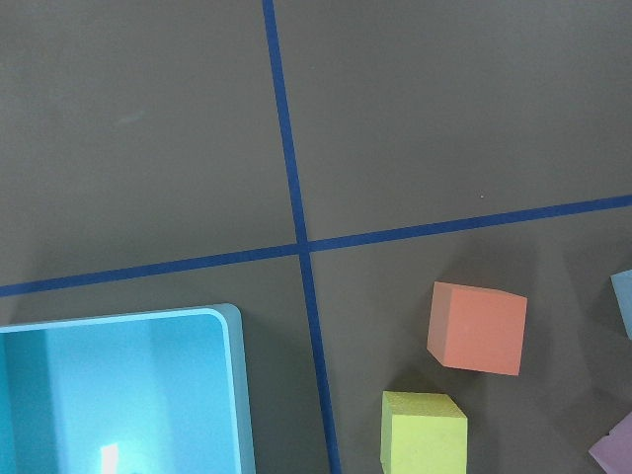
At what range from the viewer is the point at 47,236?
0.482 metres

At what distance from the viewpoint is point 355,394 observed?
0.479 meters

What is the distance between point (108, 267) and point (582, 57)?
54.1 centimetres

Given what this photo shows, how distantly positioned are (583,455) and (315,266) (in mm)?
345

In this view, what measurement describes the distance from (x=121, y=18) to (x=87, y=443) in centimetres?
44.8

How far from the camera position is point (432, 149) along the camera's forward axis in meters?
0.476

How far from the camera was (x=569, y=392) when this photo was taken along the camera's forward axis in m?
0.477

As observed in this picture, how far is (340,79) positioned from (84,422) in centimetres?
44.7

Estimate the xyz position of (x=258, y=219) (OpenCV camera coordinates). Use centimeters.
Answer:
(-6.0, -2.0, 47.9)

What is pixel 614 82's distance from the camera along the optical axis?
0.474m

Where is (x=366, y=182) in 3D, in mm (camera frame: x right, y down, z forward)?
(53, -59, 477)

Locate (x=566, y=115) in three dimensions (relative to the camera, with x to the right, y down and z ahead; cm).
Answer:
(26.0, -12.9, 47.4)

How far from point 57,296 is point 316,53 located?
1.222 feet

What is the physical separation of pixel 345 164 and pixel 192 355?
25.6 cm

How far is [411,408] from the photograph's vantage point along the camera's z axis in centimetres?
43.7

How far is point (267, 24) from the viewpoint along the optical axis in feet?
1.570

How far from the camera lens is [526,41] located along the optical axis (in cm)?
47.5

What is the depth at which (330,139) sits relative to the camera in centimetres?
47.8
